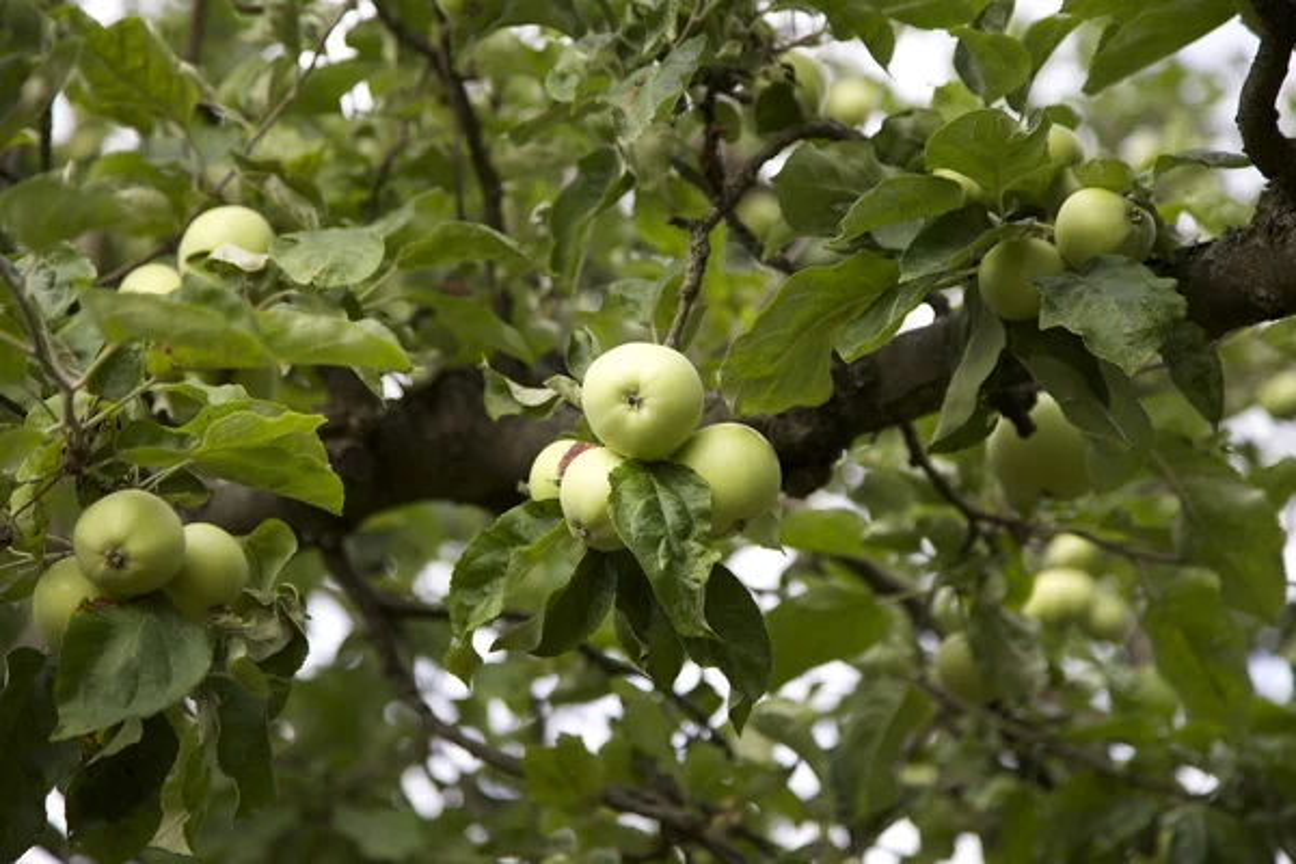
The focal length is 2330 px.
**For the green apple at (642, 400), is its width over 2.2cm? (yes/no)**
yes

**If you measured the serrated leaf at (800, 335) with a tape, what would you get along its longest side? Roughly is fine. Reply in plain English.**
I'd guess 10cm.

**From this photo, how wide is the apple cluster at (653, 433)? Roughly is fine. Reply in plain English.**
Approximately 10cm.

